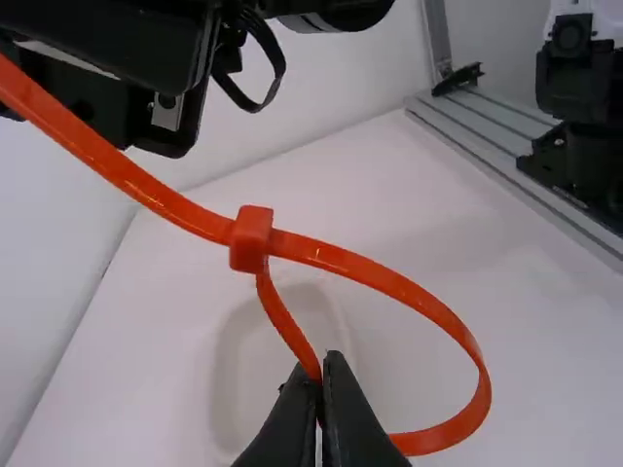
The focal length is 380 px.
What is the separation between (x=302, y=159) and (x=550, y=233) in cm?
52.7

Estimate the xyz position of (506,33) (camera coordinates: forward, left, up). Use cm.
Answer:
(75.4, -37.4, 40.9)

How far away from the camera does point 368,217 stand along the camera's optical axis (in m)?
0.56

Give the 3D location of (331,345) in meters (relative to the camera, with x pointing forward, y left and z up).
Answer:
(0.390, -0.012, -0.111)

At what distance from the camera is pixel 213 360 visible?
386 millimetres

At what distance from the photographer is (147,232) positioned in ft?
2.60

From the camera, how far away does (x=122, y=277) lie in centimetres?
66.9

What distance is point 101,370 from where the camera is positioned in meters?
0.49

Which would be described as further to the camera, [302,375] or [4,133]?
[4,133]

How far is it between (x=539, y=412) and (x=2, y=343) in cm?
60.2

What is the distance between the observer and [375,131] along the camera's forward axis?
80.6cm

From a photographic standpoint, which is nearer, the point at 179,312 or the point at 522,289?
the point at 522,289

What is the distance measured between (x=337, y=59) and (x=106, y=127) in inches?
29.91

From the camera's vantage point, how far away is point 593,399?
0.28 m

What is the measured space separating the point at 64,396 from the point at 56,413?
0.075 feet

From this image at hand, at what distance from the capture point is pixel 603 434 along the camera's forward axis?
10.13 inches

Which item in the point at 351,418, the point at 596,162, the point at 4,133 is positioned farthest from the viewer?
the point at 4,133
